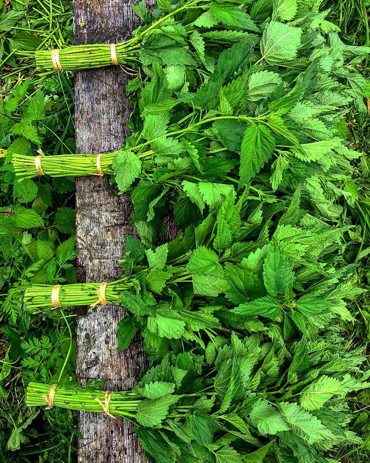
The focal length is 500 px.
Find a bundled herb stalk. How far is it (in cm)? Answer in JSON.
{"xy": [237, 121], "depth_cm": 75.7}
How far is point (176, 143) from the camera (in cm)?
75.4
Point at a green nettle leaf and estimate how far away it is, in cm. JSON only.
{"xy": [255, 151], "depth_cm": 72.2}
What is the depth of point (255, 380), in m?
0.733
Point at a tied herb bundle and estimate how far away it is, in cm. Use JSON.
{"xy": [227, 277], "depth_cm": 73.0}
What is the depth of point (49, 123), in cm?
100.6
